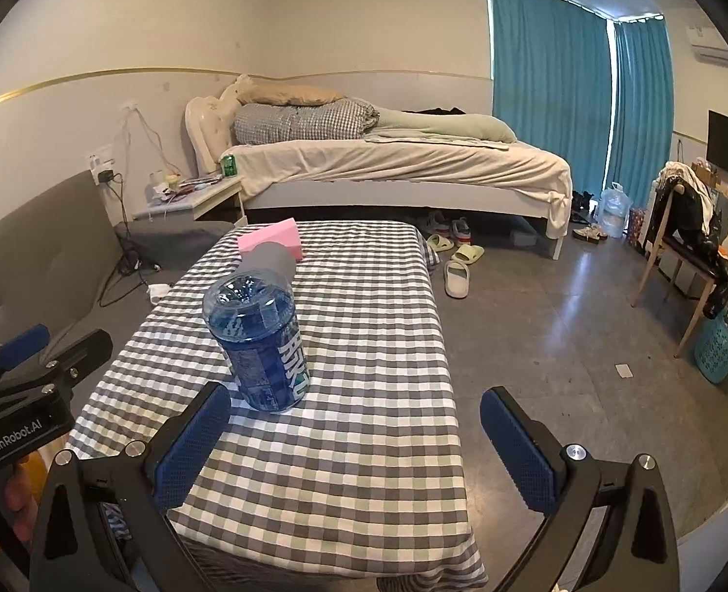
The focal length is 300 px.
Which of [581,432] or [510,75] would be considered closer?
[581,432]

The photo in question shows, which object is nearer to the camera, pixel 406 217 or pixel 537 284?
pixel 537 284

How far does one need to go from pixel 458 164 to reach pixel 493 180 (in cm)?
19.5

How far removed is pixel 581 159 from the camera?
2403mm

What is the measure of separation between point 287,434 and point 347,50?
123.08 inches

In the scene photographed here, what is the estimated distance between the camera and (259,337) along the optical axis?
19.5cm

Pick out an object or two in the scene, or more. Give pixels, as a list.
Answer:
- grey cup (267,261)
- blue see-through plastic cup (260,342)

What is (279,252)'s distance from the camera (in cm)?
36.3

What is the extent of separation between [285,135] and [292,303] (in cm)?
162.0

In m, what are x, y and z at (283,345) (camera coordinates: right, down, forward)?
(-0.058, 0.036, 0.211)

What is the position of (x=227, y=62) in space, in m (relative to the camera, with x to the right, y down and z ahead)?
(-0.966, -1.680, 1.502)

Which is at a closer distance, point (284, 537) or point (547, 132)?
point (284, 537)

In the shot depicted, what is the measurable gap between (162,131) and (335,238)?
135.5 centimetres

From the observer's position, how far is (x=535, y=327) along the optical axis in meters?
1.06

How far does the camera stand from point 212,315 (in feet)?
0.64

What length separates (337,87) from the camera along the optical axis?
2.36m

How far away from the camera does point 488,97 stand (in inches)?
89.45

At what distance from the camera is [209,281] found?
0.43 metres
